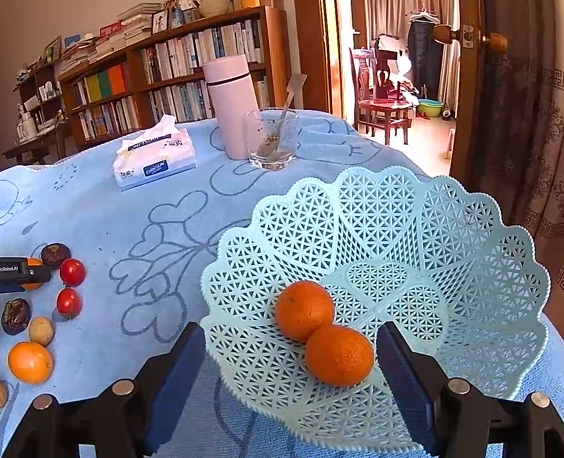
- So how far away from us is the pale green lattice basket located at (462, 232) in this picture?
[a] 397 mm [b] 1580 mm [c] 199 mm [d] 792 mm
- c
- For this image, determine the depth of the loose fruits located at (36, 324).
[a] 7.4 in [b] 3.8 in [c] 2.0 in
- a
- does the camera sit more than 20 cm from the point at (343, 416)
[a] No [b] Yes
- a
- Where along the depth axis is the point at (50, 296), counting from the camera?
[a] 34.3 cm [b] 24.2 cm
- b
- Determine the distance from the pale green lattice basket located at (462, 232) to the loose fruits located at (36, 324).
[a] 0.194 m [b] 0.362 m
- b
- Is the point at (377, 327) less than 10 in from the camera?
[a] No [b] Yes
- b
